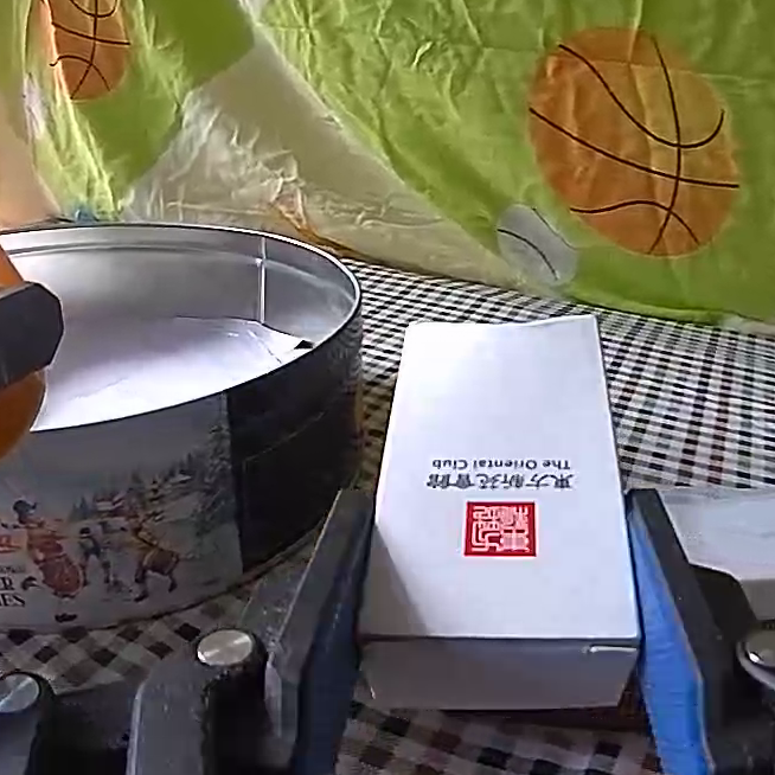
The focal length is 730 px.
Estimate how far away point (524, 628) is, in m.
0.094
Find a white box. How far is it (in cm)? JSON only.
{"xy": [504, 513], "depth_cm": 11.1}
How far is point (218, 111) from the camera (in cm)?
57.5
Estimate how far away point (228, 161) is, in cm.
58.7
